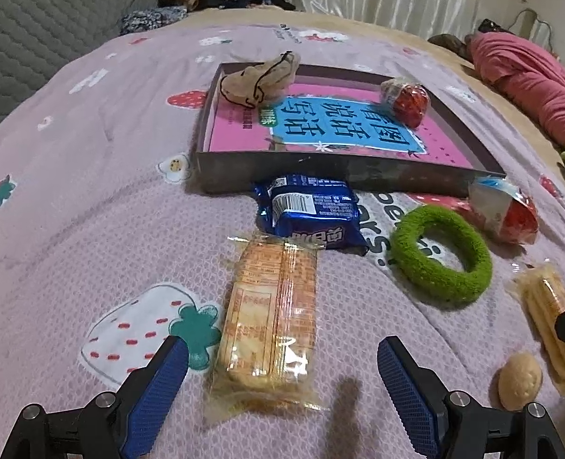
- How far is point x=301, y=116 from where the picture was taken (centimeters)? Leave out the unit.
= 30.4
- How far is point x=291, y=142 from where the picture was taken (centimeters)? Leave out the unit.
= 26.6
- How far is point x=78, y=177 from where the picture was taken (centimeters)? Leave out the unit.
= 20.5
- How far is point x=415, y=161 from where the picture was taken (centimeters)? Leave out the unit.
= 21.9
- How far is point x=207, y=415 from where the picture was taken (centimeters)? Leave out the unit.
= 10.6
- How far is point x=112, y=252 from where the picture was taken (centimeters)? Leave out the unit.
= 16.1
